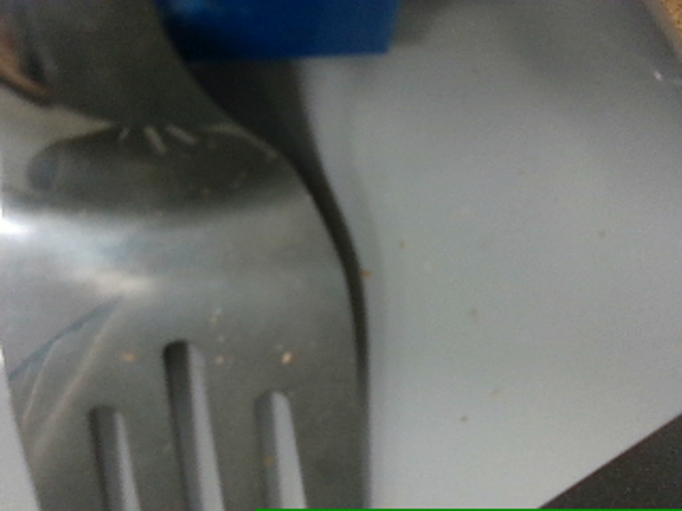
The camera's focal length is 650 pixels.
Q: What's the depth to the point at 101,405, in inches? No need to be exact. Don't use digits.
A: Three inches.
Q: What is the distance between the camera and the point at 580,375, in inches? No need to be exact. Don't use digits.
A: Three inches.
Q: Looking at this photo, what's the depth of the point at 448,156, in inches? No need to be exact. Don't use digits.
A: Three inches.
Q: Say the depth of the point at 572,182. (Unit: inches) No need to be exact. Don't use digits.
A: Three inches.
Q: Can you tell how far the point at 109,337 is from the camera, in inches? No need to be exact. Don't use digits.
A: Three inches.
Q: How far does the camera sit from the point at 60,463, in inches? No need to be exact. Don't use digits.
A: Three inches.
